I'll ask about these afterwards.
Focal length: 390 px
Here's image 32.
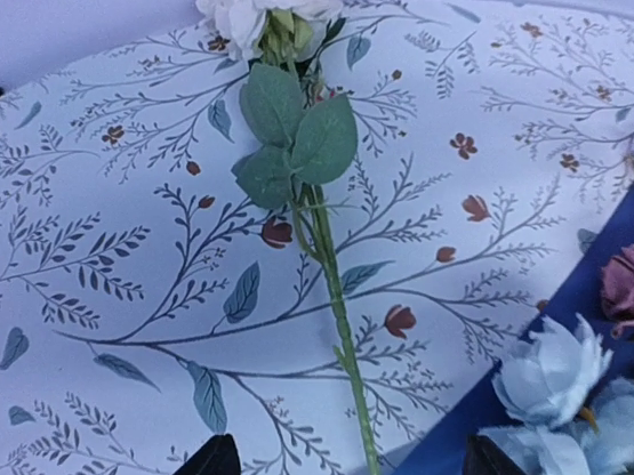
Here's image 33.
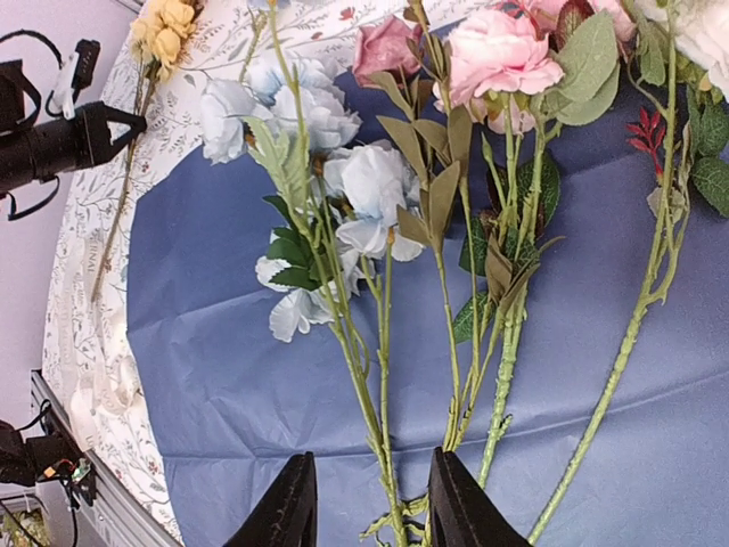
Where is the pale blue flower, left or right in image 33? Left
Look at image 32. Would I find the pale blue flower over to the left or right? Right
